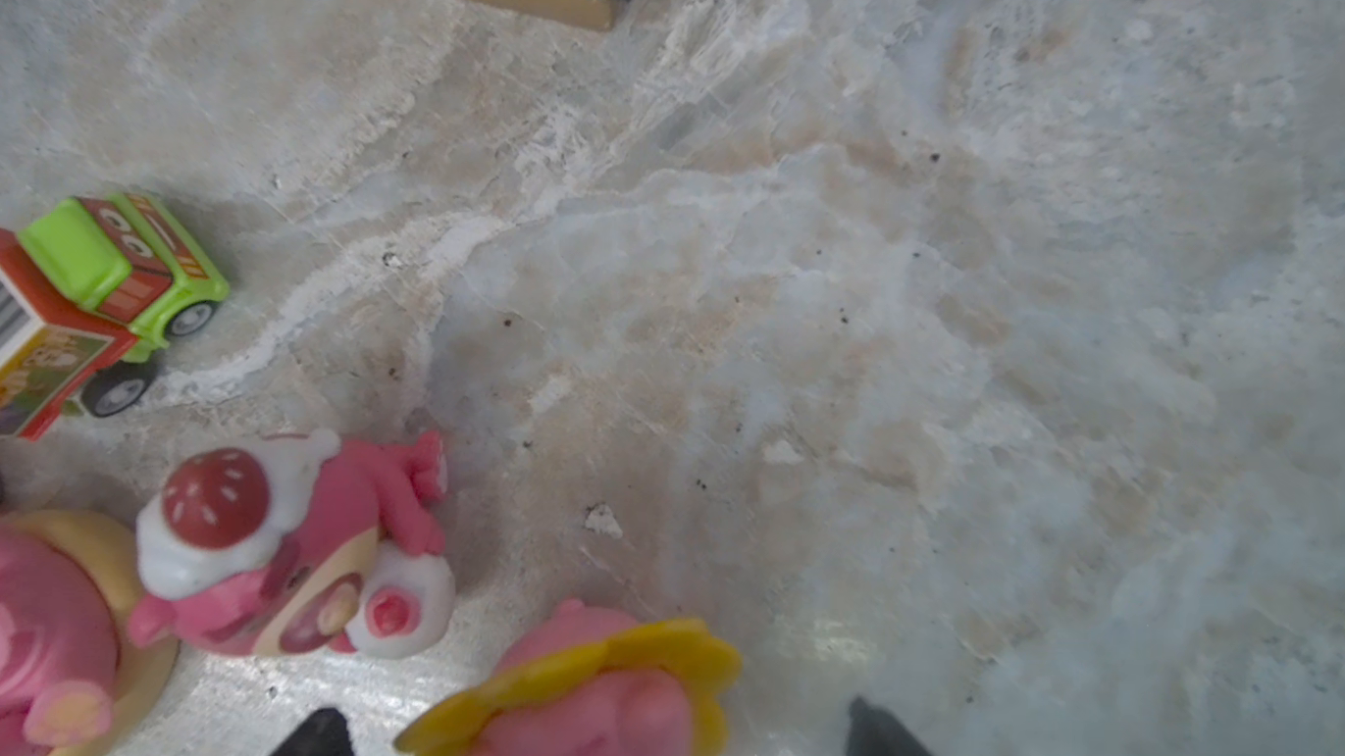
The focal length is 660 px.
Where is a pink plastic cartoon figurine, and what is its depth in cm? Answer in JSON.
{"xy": [273, 572], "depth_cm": 9.8}
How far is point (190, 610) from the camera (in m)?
0.098
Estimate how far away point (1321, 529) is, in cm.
14.3
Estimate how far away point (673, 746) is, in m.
0.101
